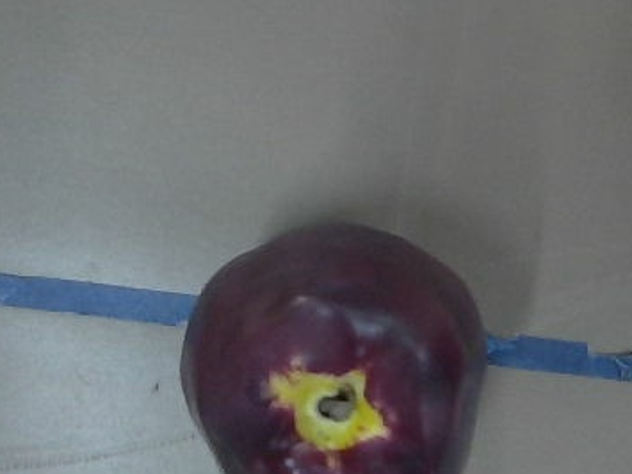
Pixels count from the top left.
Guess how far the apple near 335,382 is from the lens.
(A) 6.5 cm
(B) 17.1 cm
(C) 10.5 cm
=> B
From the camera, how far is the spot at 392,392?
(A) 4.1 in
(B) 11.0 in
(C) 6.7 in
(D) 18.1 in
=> C
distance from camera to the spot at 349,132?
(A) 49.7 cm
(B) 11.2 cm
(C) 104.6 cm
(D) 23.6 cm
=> D
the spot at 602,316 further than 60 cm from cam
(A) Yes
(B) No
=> B
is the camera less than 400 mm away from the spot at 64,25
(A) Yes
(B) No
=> A
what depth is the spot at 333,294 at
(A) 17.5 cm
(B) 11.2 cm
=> A
